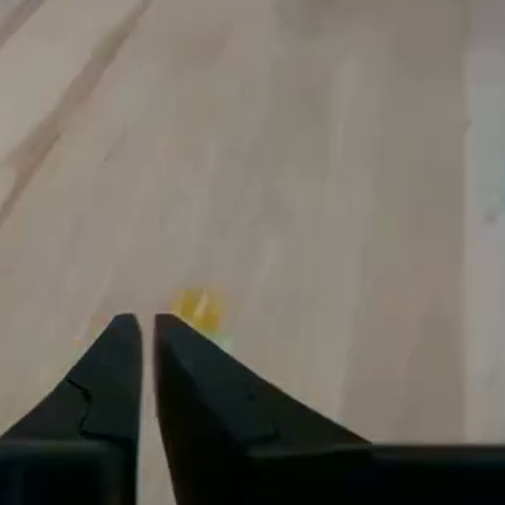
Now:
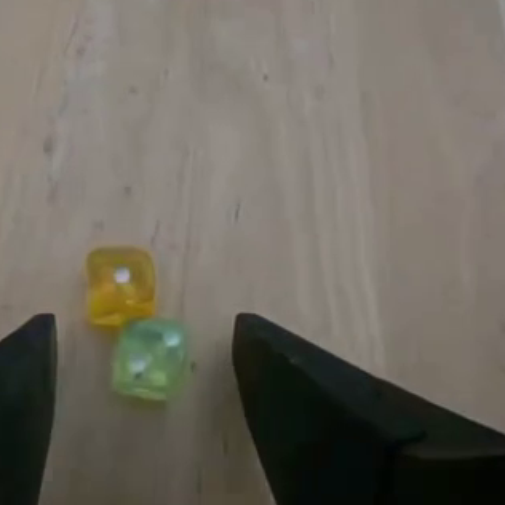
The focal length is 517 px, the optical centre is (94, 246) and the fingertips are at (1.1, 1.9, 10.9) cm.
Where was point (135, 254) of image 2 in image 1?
[209, 295]
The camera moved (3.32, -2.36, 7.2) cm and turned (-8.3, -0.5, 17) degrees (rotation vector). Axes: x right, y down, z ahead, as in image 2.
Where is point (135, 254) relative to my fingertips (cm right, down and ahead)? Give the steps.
Same point in image 1: (209, 295)
Lens distortion: small
With the camera's turn undone = (209, 295) rotated by (8.3, 0.5, -17) degrees = (212, 184)
Disparity in x = 212 - 135 = 77 px
Pixels from centre = 212 - 94 = 118 px
Depth = (focal length * move right - pixels from centre * move ahead) / disparity = (517 * 3.32 - 118 * 7.2) / 77 = (1716.44 - 849.6) / 77 = 866.84 / 77 = 11.3 cm
Right of the camera = (x - centre x) * depth / focal length = (135 - 94) * 11.3 / 517 = 0.9 cm
Down from the camera = (y - centre y) * depth / focal length = (254 - 246) * 11.3 / 517 = 0.2 cm
Offset = (right, down, depth) - fingertips = (0.9, 0.2, 11.3) - (1.1, 1.9, 10.9) = (-0.2, -1.7, 0.4) cm
Between the fingers? maybe
